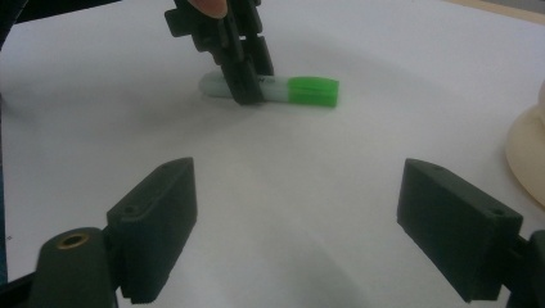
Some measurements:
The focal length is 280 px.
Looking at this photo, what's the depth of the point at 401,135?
206 mm

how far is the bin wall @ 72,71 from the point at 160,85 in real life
I don't see the bin wall anywhere in the frame.

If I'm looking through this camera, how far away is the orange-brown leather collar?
No orange-brown leather collar in view, so I can't say.

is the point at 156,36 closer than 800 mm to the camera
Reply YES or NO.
YES

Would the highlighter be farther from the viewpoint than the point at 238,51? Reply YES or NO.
YES

